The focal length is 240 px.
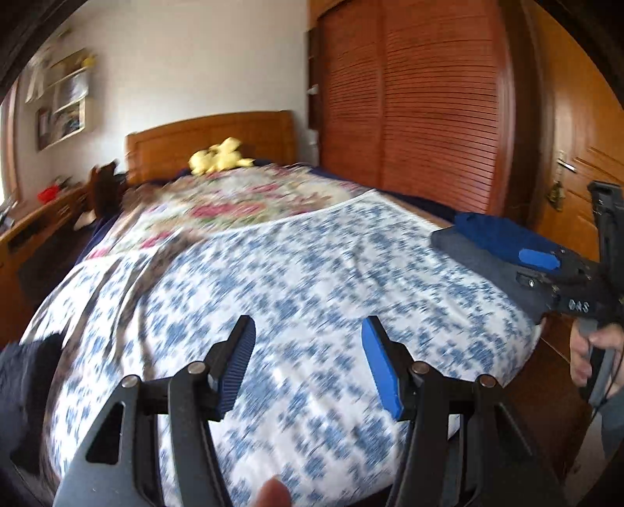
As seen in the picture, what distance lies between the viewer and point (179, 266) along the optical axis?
0.601m

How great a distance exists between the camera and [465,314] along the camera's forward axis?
0.390 meters

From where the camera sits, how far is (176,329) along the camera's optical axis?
397 mm

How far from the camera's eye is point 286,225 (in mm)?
818

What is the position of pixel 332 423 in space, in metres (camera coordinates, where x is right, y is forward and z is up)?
(0.028, 0.243, -0.201)

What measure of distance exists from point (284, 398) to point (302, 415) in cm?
3.5

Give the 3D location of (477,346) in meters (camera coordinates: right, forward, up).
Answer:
(0.283, 0.312, -0.146)

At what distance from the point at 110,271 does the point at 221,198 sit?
0.785 m

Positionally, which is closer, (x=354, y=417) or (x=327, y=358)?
(x=354, y=417)

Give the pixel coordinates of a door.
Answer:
[577, 156]

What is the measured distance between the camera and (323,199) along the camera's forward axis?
3.437 ft

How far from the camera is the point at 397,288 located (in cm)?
51.1

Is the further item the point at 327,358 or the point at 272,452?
the point at 327,358

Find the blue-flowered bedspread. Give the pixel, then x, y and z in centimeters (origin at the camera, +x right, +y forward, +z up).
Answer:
(292, 281), at (-4.0, 53.9, -5.1)

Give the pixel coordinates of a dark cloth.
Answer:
[27,373]

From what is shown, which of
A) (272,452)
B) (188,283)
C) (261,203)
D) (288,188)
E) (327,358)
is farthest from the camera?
(288,188)

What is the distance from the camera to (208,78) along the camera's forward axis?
1427mm

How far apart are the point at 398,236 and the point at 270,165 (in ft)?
4.266

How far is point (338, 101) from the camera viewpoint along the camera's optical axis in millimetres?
1391

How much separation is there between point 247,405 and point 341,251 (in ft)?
1.547
